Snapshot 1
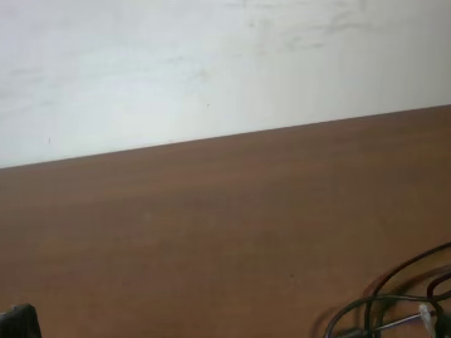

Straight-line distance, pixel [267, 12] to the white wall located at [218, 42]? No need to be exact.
The distance is about 8 centimetres.
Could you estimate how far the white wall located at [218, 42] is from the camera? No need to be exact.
Maybe 57 centimetres.
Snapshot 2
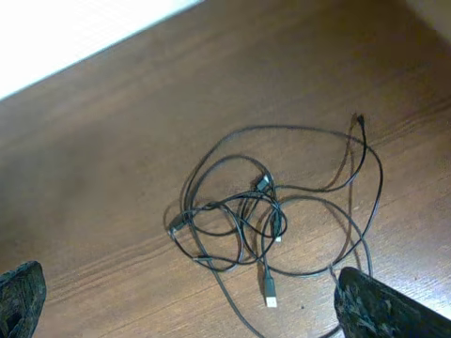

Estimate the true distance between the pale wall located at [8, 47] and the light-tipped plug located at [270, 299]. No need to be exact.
Best guess: 59 centimetres.
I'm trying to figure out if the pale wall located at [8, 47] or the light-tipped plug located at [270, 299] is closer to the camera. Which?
The light-tipped plug sits closer.
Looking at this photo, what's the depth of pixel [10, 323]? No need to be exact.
The camera is 7 centimetres from pixel [10, 323].
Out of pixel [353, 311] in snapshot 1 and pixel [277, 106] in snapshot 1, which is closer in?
Pixel [353, 311] in snapshot 1, I think.
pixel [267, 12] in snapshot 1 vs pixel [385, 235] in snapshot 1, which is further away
Pixel [267, 12] in snapshot 1 lies farther out.
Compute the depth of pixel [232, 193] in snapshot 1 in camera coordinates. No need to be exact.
About 48 centimetres from the camera.
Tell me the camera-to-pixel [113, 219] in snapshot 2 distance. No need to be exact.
47 centimetres.
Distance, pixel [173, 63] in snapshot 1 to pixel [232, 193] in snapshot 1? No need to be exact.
23 centimetres
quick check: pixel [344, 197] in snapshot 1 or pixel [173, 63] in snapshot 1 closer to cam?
The nearer one is pixel [344, 197] in snapshot 1.
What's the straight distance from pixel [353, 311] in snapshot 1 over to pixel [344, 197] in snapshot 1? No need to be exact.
approx 16 centimetres
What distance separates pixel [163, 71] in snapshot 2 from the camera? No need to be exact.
Depth: 56 centimetres.
